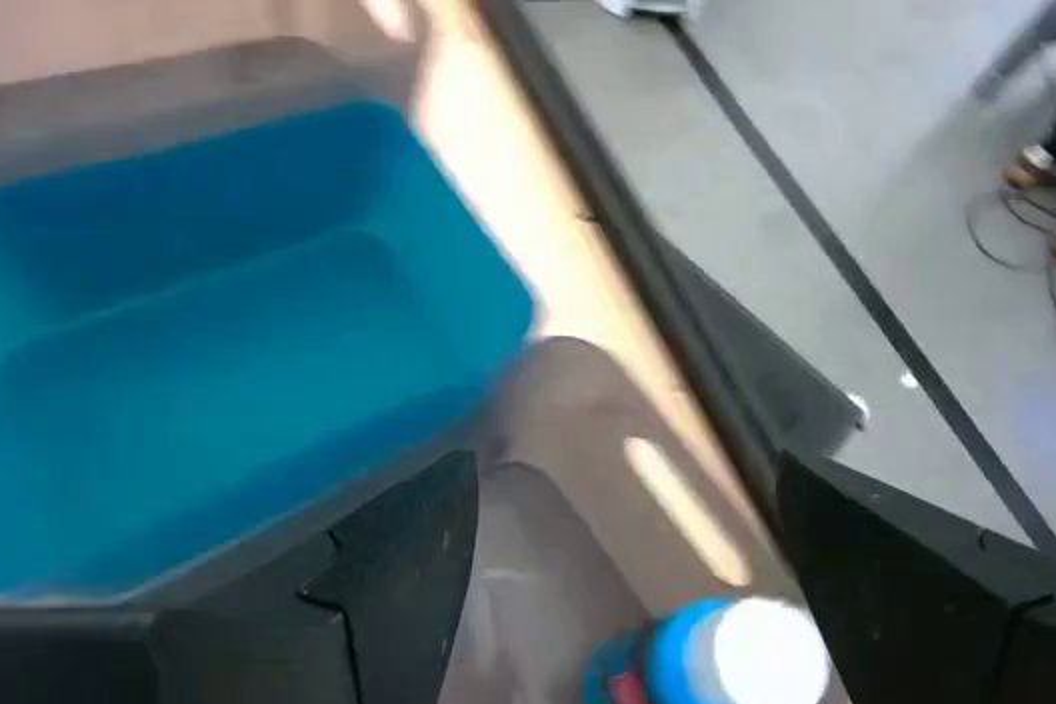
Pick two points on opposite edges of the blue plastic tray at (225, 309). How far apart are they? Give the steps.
Actual span ≈ 13.7 cm
Opposite edges: (158, 152), (246, 530)
Span in the image = √((246 − 158)² + (530 − 152)²) = 388 px
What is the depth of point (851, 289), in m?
1.597
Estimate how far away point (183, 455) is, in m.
0.239
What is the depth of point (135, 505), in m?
0.225
